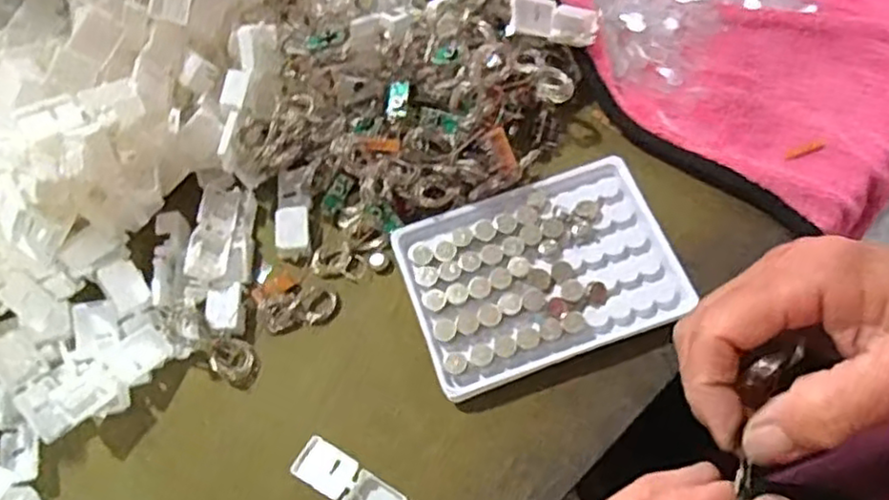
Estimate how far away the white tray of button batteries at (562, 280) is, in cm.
33.9
